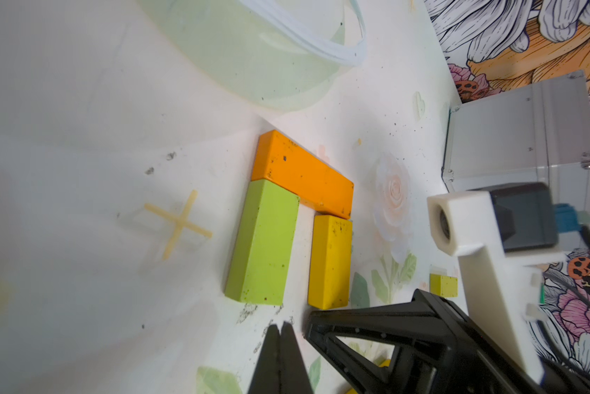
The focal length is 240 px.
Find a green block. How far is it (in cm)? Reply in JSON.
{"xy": [260, 261], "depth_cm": 12.4}
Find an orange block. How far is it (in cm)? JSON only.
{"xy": [286, 164], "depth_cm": 13.9}
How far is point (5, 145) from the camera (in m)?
0.076
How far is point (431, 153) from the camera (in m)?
0.368
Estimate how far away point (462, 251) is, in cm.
12.9
